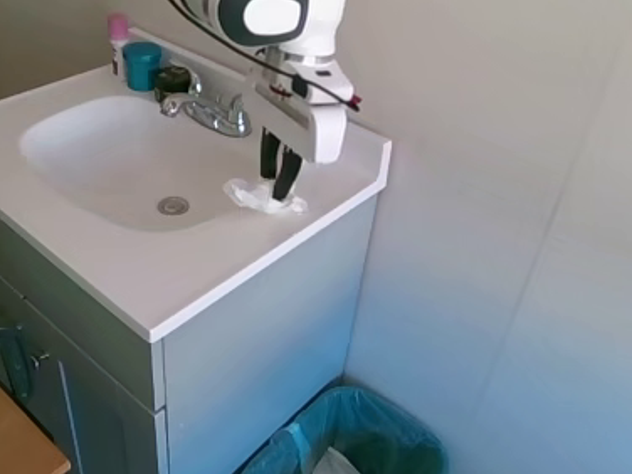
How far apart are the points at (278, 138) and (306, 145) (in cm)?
10.4
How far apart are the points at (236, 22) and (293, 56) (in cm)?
10.0
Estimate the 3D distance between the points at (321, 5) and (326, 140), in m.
0.16
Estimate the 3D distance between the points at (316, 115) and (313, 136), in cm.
2.8
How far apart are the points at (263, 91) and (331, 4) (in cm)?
17.1
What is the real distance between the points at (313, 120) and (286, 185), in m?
0.14
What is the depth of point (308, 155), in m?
0.82
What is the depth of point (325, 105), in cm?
80.0
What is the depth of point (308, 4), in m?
0.76
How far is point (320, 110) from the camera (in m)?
0.79
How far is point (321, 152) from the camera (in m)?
0.81
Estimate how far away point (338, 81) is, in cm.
80.3
